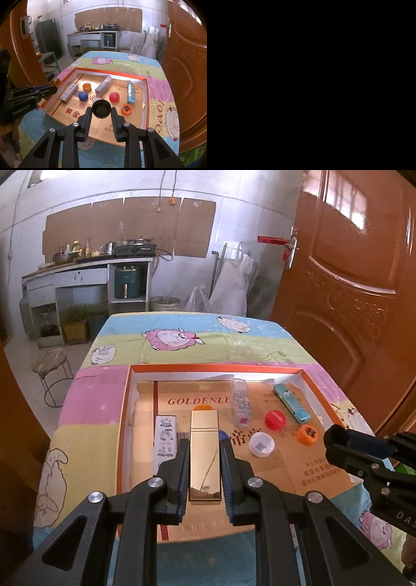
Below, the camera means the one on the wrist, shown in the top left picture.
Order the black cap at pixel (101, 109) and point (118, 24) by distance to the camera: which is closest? the black cap at pixel (101, 109)
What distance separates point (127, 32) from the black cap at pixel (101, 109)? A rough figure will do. 197 cm
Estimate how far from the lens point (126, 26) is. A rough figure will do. 138 cm
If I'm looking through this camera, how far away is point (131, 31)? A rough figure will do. 142 cm
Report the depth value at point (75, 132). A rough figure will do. 7 cm
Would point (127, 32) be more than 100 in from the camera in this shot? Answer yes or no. no
